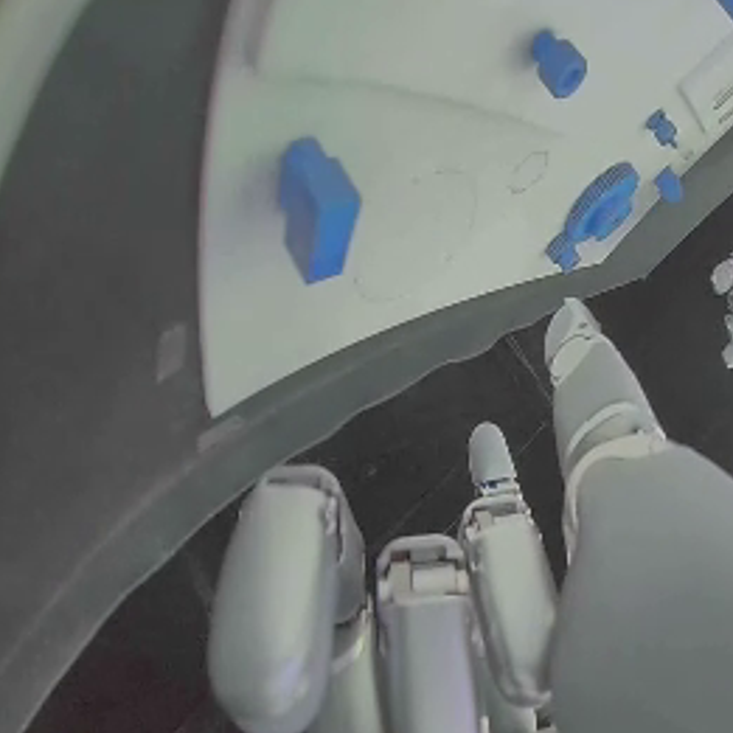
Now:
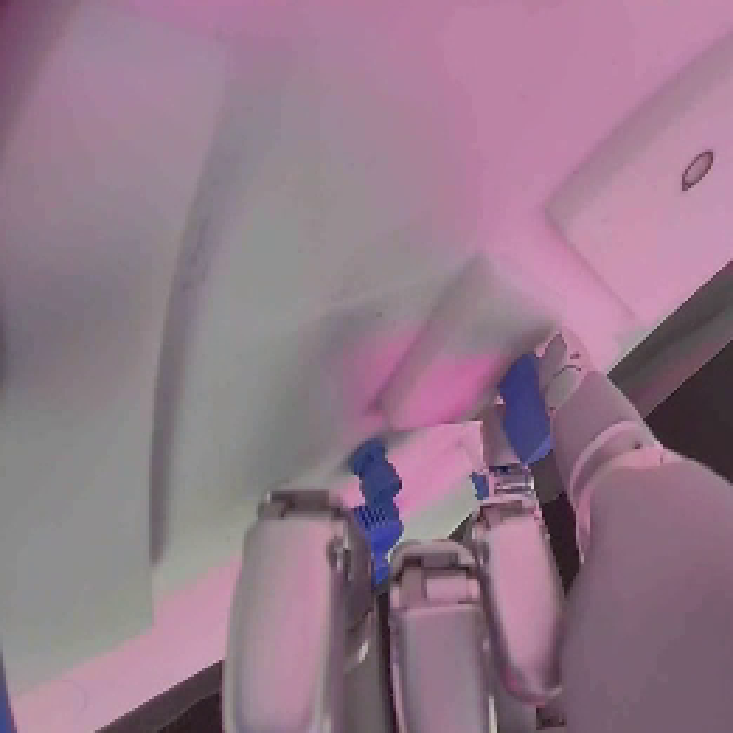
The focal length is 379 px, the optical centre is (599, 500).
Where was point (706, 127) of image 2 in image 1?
out of view
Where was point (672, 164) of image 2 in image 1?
out of view
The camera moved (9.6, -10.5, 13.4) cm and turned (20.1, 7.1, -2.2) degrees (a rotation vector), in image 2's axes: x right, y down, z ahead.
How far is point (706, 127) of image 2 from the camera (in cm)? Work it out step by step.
In image 1: out of view, so can't triangulate
Depth by eye ≈ 8.0 cm
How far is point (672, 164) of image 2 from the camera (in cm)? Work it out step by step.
In image 1: out of view, so can't triangulate
Depth by eye ≈ 8.8 cm
